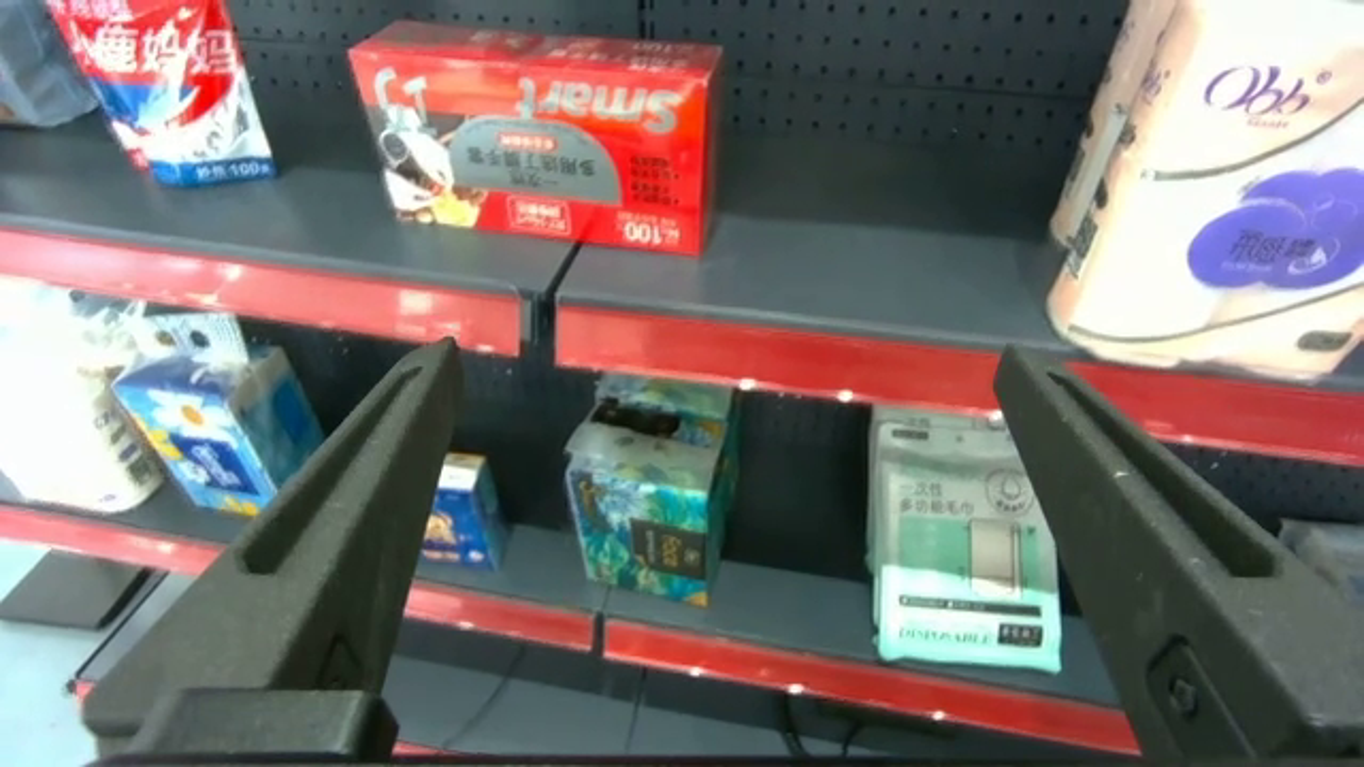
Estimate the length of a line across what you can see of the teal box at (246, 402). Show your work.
Real span ≈ 15.8 cm
Endpoints: (164, 461), (293, 370)
Apparent span = √((293 - 164)² + (461 - 370)²) = 158 px
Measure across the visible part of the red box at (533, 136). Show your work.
Real span ≈ 23.0 cm
Endpoints: (372, 124), (714, 151)
Apparent span = √((714 - 372)² + (151 - 124)²) = 343 px
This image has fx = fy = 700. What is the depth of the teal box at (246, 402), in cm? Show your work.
Distance = focal length · real span / apparent span = 700 · 15.8 / 158 = 70.0 cm
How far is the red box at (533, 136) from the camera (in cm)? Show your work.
Distance = focal length · real span / apparent span = 700 · 23.0 / 343 = 46.9 cm
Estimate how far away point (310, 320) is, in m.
0.477
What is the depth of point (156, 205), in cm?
52.0
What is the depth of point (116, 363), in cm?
69.0
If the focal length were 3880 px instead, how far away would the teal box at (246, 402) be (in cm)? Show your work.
Distance = focal length · real span / apparent span = 3880 · 15.8 / 158 = 388.0 cm
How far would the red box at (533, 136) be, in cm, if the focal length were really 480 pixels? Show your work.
Distance = focal length · real span / apparent span = 480 · 23.0 / 343 = 32.2 cm
